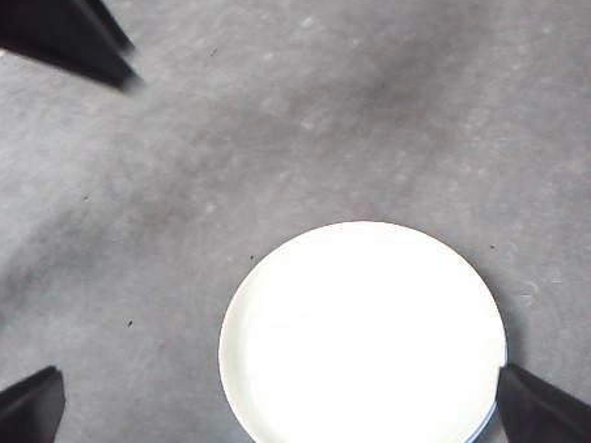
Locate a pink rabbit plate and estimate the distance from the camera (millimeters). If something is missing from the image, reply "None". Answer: None
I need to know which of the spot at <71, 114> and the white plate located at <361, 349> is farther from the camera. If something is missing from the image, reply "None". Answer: The spot at <71, 114>
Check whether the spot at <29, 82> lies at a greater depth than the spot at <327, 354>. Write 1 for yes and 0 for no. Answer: 1
